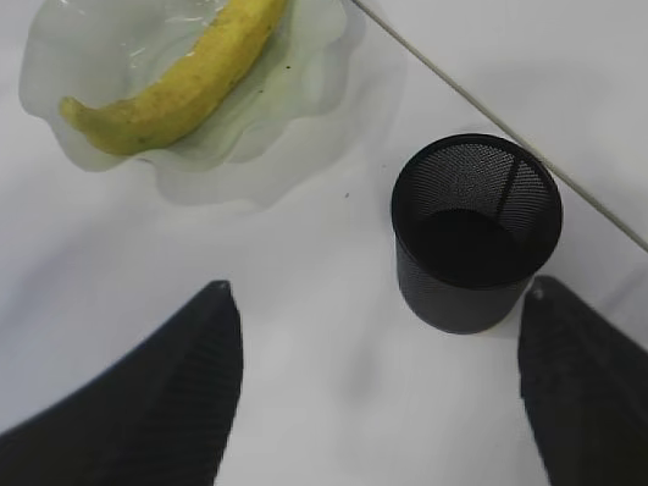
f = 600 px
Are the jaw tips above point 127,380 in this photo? yes
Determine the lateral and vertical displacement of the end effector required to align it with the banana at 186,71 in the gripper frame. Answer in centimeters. left: 12.7 cm, down: 3.9 cm
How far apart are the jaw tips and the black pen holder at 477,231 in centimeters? 27.5 cm
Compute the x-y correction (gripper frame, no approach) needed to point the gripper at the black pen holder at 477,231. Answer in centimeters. right: 7.0 cm, down: 12.4 cm
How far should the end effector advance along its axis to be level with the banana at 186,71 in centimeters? 31.6 cm
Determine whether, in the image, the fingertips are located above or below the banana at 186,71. below
